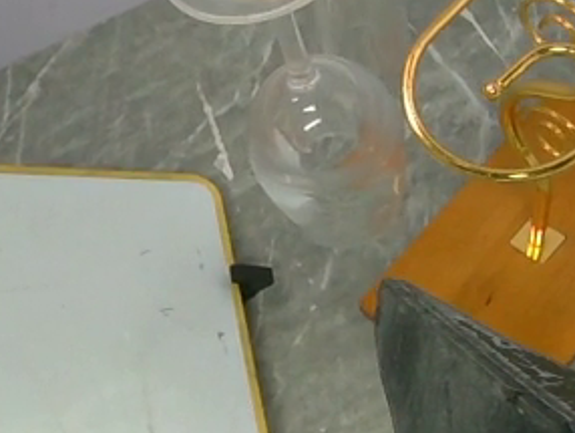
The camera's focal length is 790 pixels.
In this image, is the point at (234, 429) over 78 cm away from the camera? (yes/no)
No.
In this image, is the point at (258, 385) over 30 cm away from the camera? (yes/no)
Yes.
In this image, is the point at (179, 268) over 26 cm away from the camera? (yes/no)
Yes.
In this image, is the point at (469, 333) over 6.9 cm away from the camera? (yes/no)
Yes.
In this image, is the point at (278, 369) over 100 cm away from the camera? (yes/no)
No.
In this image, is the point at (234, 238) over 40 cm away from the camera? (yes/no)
Yes.
